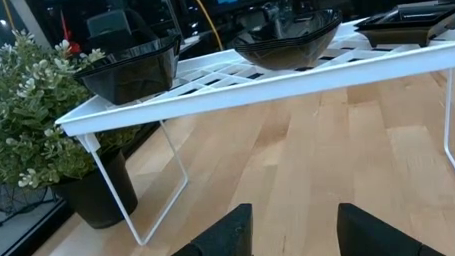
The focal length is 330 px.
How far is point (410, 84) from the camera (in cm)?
54.3
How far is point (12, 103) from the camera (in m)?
0.280
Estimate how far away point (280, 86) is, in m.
0.226
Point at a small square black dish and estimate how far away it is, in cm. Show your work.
Location: (132, 74)
Edges: (87, 87), (177, 60)
Size in the image = sqrt((177 - 87)^2 + (87 - 60)^2) = 94 px
True size ≈ 8.0 cm
Depth = focal length * true size / size in the image = 330 * 8.0 / 94 = 28.1 cm
